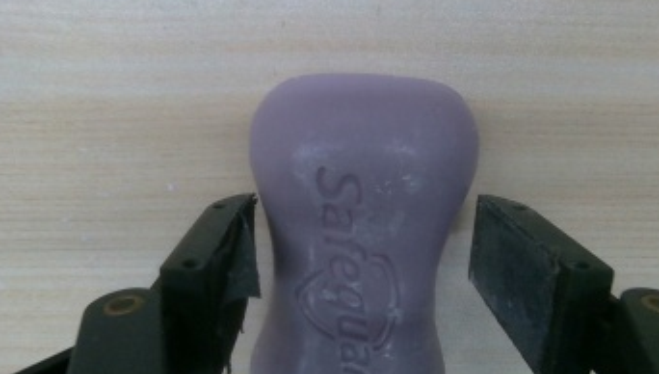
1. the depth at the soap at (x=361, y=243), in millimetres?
77 millimetres
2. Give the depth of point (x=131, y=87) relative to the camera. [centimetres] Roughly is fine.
11 centimetres
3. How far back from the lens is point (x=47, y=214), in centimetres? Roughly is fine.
12 centimetres
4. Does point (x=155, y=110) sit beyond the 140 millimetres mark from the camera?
no
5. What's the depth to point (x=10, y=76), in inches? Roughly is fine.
4 inches
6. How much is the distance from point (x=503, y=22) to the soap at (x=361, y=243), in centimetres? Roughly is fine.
7 centimetres
